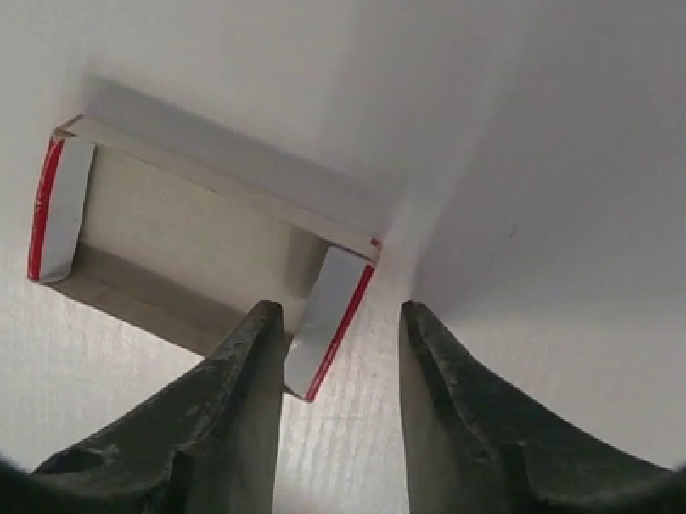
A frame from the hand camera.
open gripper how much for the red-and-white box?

7.1 cm

